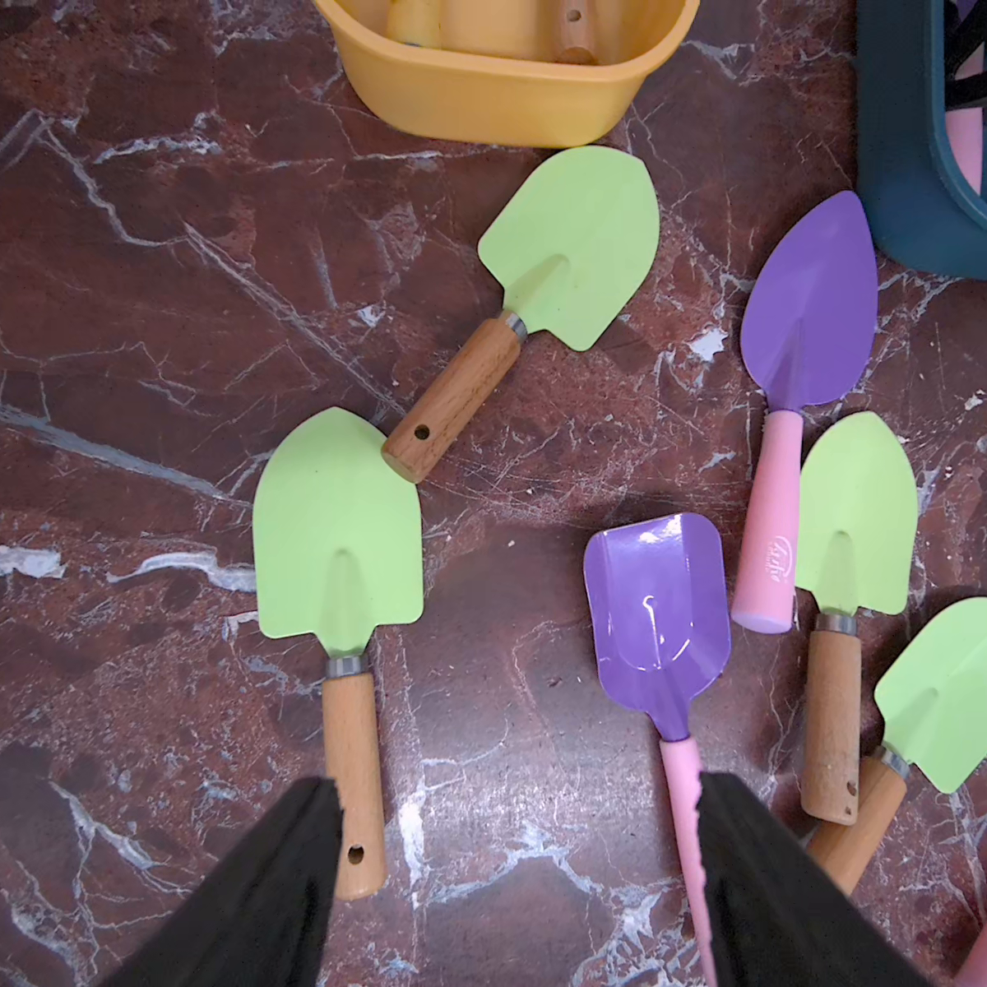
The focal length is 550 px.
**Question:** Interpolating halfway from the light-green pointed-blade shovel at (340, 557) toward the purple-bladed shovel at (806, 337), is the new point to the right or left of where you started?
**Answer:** right

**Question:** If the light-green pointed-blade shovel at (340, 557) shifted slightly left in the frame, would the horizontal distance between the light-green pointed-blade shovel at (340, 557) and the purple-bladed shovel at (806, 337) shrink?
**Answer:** no

